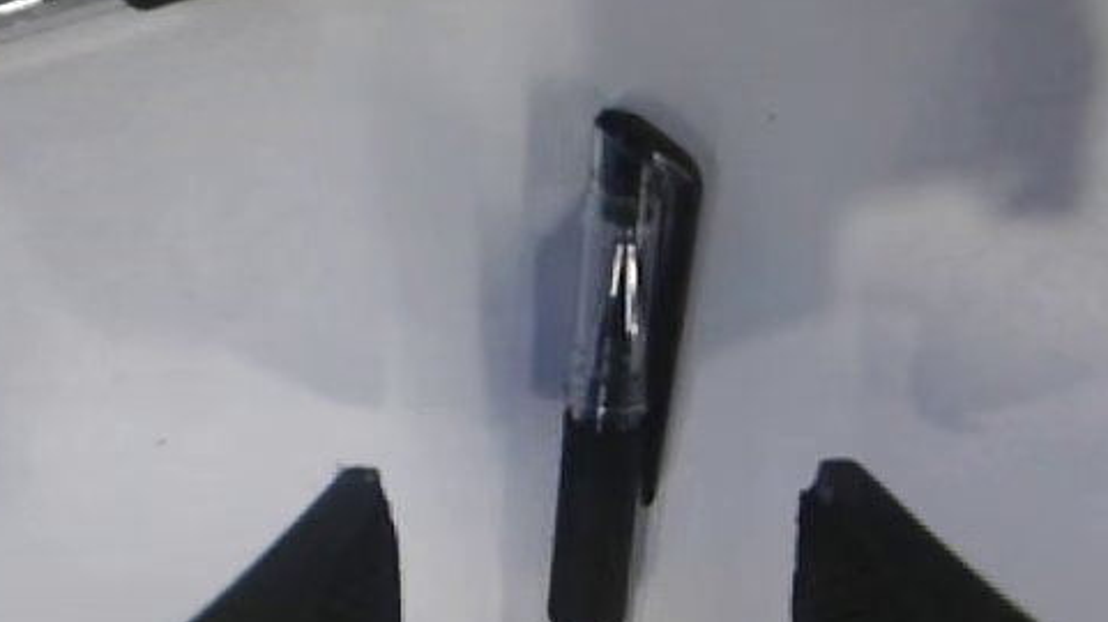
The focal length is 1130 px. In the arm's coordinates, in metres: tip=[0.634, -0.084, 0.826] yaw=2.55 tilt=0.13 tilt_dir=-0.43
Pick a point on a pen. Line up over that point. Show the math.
Pen: pixel (618, 376)
Where the gripper would land: (604, 403)
Error right in the image ≈ 0.003 m
Error up in the image ≈ 0.003 m
Image right, in the arm's axes = (cos(yaw), sin(yaw)) = (cos(2.55), sin(2.55)) = (-0.830, 0.558)
Image up, in the arm's axes = (-sin(yaw), cos(yaw)) = (-0.558, -0.830)
Move = error right × image right + error up × image up = 0.003 × (-0.830, 0.558) + 0.003 × (-0.558, -0.830) = (-0.004, -0.001) m
Goal = tip + move = (0.634, -0.084) + (-0.004, -0.001) = (0.630, -0.085) m
Distance to move = √((-0.004)² + (-0.001)²) = 0.004 m
Lined up before the move (within 0.02 m)? 0.004 < 0.02, so yes
